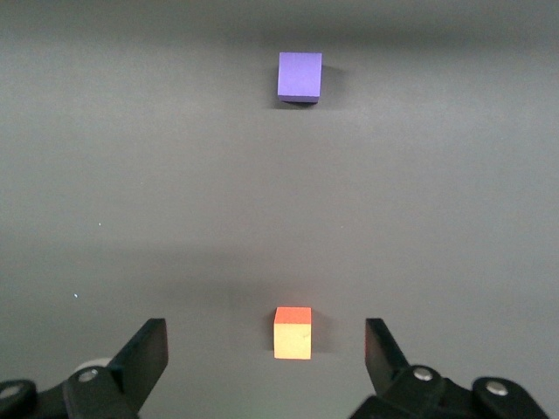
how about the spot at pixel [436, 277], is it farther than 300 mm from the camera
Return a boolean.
true
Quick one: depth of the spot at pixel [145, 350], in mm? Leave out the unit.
130
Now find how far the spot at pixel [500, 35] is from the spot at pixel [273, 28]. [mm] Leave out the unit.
345
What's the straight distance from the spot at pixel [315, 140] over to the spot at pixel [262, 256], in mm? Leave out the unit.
217
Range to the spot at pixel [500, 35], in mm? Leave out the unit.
509
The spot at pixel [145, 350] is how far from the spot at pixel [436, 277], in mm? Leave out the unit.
551
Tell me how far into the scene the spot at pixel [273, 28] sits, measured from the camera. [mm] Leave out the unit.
529
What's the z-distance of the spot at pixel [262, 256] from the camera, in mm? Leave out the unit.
592
